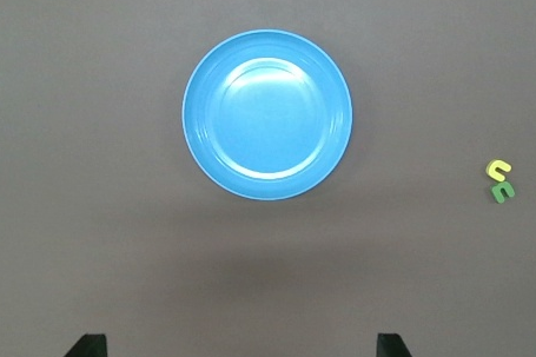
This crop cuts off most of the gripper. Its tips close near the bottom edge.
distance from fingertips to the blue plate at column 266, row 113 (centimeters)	40.4
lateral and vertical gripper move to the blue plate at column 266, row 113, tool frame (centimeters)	0.3 right, then 9.7 up
